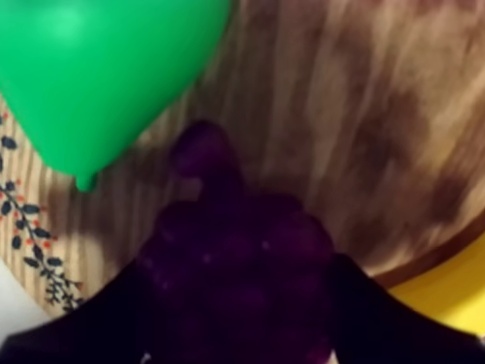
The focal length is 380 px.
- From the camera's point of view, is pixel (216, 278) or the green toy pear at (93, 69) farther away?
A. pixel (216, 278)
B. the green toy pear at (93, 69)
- A
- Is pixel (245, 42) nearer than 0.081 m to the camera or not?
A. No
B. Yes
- A
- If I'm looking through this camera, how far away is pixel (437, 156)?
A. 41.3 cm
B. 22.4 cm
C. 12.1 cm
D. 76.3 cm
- C
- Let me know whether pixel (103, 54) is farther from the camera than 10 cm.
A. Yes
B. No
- B
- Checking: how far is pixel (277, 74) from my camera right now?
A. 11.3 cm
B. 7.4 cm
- A
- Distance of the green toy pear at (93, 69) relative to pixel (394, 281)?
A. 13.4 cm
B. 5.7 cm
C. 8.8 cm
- A
